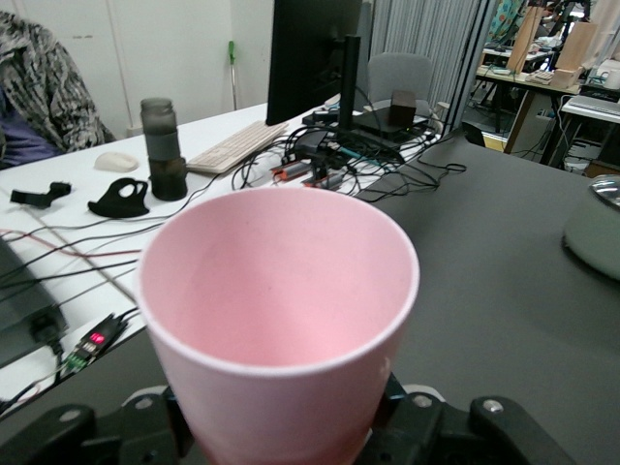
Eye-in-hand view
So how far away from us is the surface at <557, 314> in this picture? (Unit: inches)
24.8 in
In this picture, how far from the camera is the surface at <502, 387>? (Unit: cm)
50.4 cm
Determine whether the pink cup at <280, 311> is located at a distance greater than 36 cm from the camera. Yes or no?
No
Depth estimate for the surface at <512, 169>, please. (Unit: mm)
1148 mm
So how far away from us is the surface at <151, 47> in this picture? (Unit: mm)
2096 mm
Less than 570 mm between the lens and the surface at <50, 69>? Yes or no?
No
